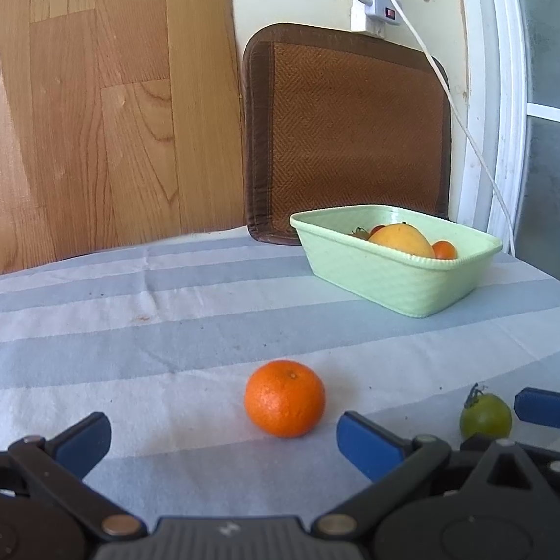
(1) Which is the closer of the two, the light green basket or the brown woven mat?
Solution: Of the two, the light green basket and the brown woven mat, the one nearest the camera is the light green basket.
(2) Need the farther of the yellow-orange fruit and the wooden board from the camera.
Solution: Comparing the yellow-orange fruit with the wooden board, the object at greater depth is the wooden board.
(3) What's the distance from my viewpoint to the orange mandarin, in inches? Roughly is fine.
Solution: The distance from the camera to the orange mandarin is 6 in.
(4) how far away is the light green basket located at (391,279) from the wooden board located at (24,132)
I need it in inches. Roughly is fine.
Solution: Straight-line distance, the wooden board to the light green basket: 18 in.
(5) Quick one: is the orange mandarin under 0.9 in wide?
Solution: nope
